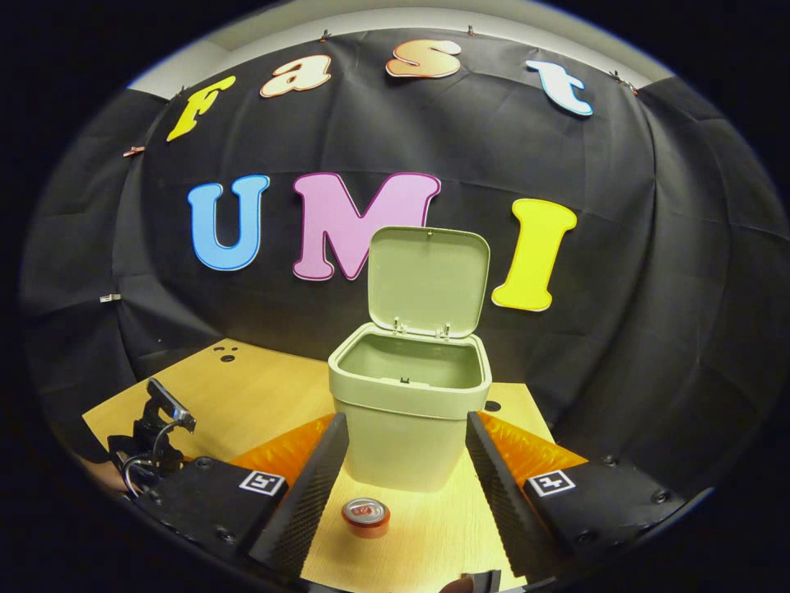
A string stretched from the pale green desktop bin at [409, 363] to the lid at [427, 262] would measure 217 millimeters.
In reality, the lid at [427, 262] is 192 millimeters wide.
